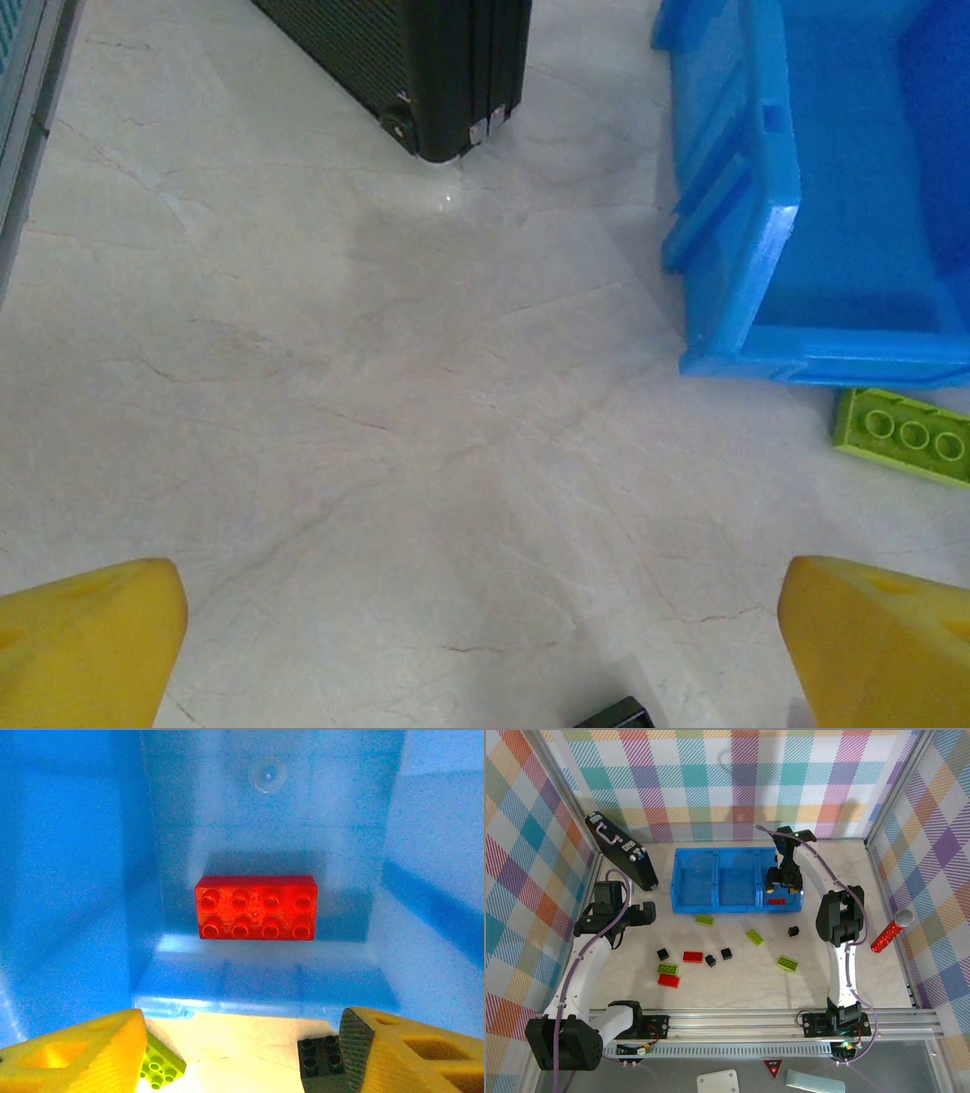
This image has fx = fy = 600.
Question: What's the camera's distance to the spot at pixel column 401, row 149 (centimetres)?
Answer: 31.5

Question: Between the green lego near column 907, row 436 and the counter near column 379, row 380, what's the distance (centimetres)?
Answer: 24.7

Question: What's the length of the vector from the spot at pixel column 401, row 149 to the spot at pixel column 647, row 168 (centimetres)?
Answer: 13.1

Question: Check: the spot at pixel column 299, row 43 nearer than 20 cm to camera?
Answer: no

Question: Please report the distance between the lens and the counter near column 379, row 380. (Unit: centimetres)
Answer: 28.3

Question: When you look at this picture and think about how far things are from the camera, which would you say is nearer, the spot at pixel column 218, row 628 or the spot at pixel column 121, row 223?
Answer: spot at pixel column 218, row 628

